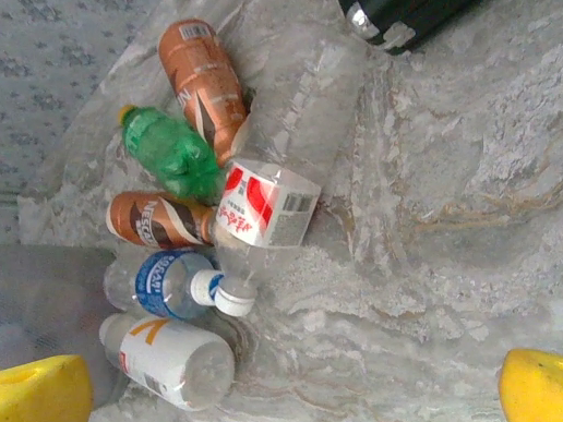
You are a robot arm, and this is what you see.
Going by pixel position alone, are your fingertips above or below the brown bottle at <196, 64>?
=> Below
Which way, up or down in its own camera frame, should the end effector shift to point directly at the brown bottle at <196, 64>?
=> Up
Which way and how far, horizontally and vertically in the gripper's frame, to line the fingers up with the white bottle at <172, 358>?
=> Left 9.9 cm, down 18.9 cm
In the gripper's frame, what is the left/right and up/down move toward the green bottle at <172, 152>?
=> Left 10.7 cm, down 4.3 cm
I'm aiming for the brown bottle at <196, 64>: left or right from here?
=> Left
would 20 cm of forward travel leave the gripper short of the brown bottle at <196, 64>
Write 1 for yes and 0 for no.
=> 1
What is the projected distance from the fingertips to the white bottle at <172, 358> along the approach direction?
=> 19.9 cm
